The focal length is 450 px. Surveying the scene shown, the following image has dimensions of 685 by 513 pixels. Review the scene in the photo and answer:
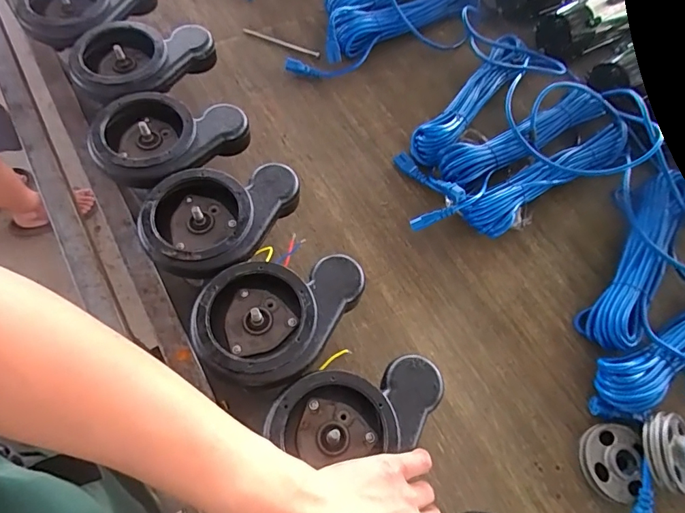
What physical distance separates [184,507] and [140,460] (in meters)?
0.292

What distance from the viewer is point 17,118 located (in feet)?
2.314

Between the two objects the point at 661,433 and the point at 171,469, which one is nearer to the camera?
the point at 171,469

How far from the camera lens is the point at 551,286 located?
2.220ft

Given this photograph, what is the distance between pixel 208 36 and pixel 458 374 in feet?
1.823

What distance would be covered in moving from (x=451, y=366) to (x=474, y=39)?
0.653 m

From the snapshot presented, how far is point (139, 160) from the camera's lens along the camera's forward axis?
480 millimetres

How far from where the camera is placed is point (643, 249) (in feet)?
2.199

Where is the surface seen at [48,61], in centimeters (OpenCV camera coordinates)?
(-45.9, -30.5, 69.8)

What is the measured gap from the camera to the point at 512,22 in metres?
0.991

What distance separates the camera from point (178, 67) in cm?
55.4

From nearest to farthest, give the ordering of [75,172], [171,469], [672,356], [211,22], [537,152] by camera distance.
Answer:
[171,469]
[672,356]
[537,152]
[211,22]
[75,172]

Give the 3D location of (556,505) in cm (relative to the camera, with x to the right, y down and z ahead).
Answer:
(25.9, 30.2, 54.0)

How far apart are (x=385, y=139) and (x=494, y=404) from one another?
0.460m

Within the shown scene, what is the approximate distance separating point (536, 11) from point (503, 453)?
0.911 metres

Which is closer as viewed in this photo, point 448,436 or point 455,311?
point 448,436

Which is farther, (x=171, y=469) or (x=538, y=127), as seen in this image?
(x=538, y=127)

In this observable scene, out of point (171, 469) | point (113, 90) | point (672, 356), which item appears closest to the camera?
point (171, 469)

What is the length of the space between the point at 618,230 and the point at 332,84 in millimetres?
560

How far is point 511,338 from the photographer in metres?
0.635

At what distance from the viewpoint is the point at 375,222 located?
697mm

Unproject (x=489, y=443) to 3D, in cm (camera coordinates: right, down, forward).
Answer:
(18.2, 23.2, 55.4)

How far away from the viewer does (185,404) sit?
0.857 feet
